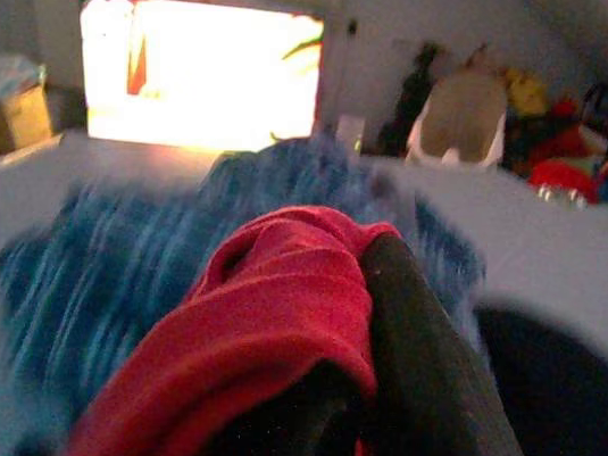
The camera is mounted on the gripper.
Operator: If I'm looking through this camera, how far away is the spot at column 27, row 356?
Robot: 0.174 m
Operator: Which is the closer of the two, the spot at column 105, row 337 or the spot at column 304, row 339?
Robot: the spot at column 304, row 339
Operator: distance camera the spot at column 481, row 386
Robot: 0.058 m
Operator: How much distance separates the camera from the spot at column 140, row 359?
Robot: 0.069 m
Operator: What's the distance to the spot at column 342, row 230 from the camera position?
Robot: 0.091 m
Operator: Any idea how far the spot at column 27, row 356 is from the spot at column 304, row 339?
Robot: 0.161 m
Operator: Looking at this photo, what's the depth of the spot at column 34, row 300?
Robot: 0.181 m
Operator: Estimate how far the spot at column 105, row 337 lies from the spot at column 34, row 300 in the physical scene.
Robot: 0.035 m
